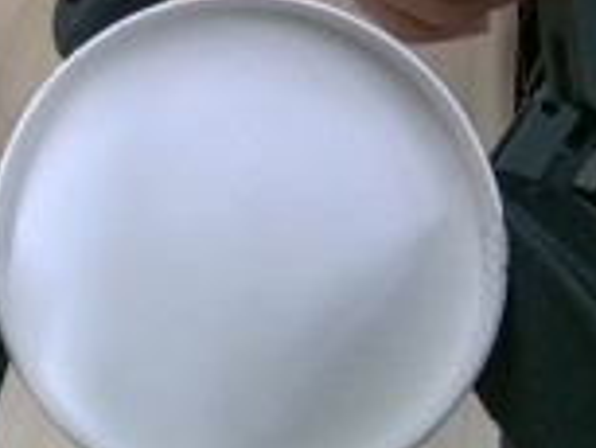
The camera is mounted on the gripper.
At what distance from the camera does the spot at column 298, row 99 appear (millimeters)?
~87 mm.
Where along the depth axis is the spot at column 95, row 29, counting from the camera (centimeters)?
~16 cm.
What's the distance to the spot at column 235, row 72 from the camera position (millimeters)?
~86 mm.
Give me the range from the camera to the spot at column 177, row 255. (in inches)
~3 in.
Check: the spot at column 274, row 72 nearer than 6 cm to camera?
No.
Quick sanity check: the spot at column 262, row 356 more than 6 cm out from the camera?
Yes.
